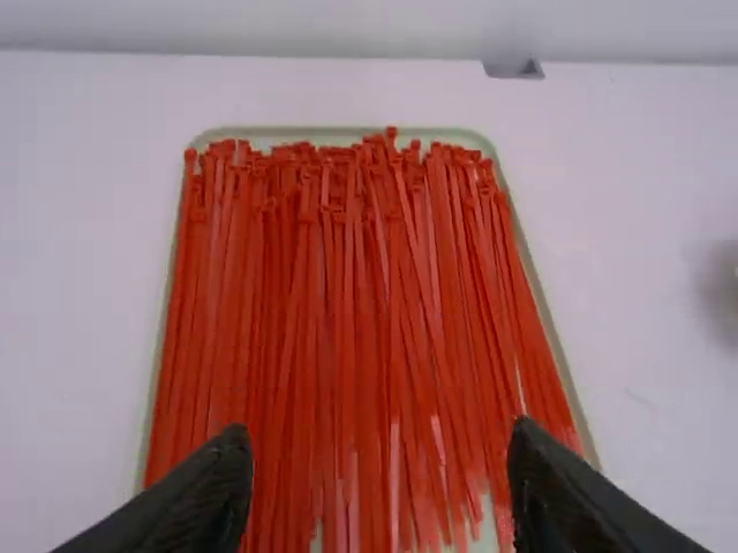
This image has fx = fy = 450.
<question>If I'm looking through this camera, how far away is the pale green tray at pixel (x=526, y=254) (mm)? No need to be exact. Write 'unknown' for anything that's not in the picture.</question>
<answer>345</answer>
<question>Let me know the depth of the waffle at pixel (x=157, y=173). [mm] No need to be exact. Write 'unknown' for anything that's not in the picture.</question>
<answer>unknown</answer>
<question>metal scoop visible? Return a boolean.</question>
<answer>false</answer>
